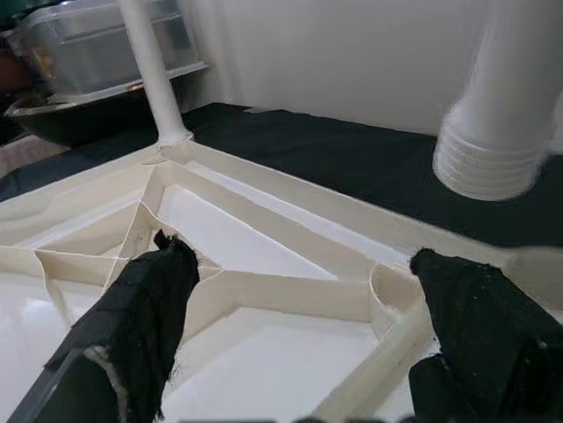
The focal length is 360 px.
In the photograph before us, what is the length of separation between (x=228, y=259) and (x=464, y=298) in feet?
0.758

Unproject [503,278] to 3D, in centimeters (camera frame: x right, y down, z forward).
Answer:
(4.5, 1.3, 7.4)

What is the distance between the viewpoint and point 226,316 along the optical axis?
247 millimetres

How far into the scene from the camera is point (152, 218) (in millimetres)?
353

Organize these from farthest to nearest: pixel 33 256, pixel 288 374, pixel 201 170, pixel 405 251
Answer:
1. pixel 201 170
2. pixel 33 256
3. pixel 405 251
4. pixel 288 374

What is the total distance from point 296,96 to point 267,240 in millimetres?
413

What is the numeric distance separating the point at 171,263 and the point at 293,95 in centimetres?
60.5

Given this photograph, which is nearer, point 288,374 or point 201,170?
point 288,374

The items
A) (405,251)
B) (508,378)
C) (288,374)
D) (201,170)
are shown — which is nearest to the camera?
(508,378)

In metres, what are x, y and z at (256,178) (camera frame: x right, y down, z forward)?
(-0.029, -0.036, 0.378)

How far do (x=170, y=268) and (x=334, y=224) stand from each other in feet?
0.735

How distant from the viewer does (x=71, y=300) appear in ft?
0.918

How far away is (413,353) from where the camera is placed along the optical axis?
0.616ft

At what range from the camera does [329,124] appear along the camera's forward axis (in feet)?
1.833

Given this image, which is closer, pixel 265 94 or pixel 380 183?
pixel 380 183

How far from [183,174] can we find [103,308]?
1.235 ft

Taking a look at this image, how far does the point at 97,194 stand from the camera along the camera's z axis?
1.414 ft

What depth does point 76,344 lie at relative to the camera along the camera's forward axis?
61mm

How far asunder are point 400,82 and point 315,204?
11.03 inches

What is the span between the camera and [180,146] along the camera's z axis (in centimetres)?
48.2

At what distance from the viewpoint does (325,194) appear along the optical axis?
1.001ft

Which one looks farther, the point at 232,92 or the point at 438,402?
the point at 232,92

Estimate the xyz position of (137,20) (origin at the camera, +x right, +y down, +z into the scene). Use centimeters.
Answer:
(-17.1, -22.4, 41.8)
